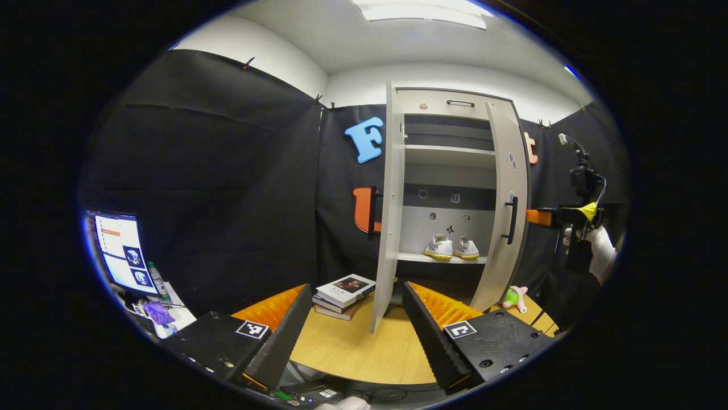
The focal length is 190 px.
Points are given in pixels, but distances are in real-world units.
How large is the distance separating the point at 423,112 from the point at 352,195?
27.41 inches

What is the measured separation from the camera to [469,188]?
0.772 metres

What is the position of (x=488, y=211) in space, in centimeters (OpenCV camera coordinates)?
(62.1, 2.6, 74.3)

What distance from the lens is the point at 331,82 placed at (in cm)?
150.0

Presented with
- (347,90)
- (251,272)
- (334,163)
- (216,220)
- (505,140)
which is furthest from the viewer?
(347,90)

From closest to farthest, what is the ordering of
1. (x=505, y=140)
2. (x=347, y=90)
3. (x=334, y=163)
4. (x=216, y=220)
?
(x=505, y=140) → (x=216, y=220) → (x=334, y=163) → (x=347, y=90)

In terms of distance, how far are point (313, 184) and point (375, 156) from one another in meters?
0.432

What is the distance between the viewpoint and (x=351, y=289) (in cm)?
79.0

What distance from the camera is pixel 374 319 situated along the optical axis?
41.6 cm

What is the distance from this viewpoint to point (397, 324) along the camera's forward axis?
2.126 feet

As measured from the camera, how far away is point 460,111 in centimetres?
50.4

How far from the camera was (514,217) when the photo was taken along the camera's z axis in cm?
43.8

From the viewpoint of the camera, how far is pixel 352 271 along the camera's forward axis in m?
1.116

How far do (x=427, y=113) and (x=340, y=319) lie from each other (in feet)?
3.363

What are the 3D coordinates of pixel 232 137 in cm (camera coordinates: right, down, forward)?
(-56.8, -34.3, 58.7)

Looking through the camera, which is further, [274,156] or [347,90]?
[347,90]

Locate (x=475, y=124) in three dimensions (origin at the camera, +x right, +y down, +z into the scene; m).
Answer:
(0.447, -0.368, 0.550)

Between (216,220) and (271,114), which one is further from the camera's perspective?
(271,114)

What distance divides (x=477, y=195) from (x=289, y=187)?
3.219ft

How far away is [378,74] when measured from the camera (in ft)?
4.441

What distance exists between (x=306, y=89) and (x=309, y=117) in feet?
2.203

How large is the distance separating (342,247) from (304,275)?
1.098 ft

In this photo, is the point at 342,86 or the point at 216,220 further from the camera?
the point at 342,86
